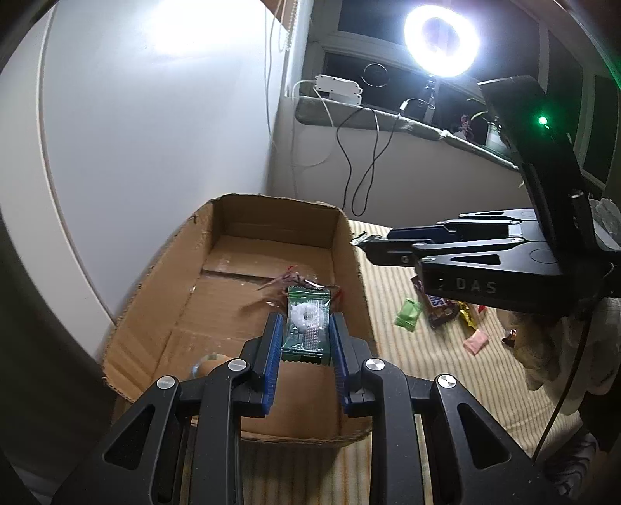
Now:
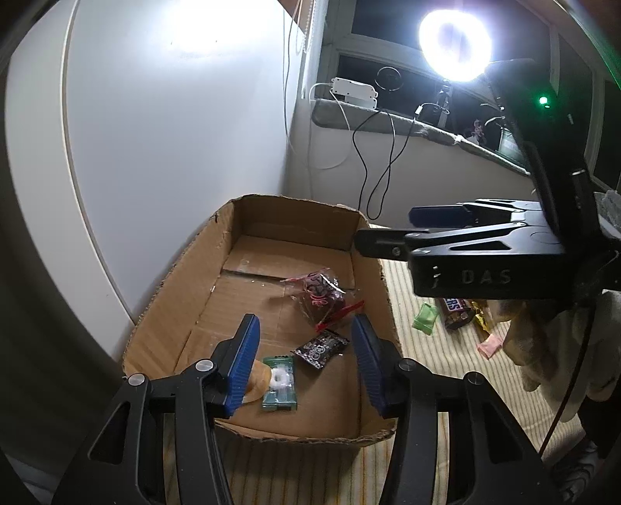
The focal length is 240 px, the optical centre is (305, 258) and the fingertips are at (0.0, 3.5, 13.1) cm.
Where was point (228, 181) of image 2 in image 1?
[207, 181]
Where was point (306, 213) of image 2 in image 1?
[287, 211]
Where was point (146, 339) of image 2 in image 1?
[125, 340]
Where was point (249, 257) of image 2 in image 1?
[228, 257]
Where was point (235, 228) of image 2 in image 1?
[215, 229]
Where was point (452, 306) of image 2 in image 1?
[436, 302]
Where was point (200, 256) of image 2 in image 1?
[178, 257]
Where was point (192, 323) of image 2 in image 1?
[172, 324]
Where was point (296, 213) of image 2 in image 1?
[277, 212]
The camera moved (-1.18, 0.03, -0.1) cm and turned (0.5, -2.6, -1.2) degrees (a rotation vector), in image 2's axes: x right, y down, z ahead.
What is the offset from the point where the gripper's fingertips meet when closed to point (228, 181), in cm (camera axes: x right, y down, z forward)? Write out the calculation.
Same point in image 1: (207, 181)
Lens distortion: too large to triangulate
Estimated depth ≈ 30.0 cm
Right of the camera ≈ -10.4 cm
Down from the camera ≈ -10.4 cm
Offset = (right, down, depth) - fingertips = (-10.4, -10.4, 30.0) - (0.0, 3.5, 13.1) = (-10.4, -13.9, 16.9) cm
Between the fingers? no
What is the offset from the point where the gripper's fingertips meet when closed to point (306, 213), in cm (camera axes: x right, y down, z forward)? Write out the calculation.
Same point in image 1: (287, 211)
Lens distortion: small
Without the rotation = (287, 211) rotated by (-0.5, 2.6, 1.2) degrees = (299, 213)
Disparity in x = 299 - 306 = -7 px, too small to triangulate
Estimated depth ≈ 30.2 cm
Right of the camera ≈ 0.2 cm
Down from the camera ≈ -5.8 cm
Offset = (right, down, depth) - fingertips = (0.2, -5.8, 30.2) - (0.0, 3.5, 13.1) = (0.2, -9.3, 17.1) cm
Between the fingers? no
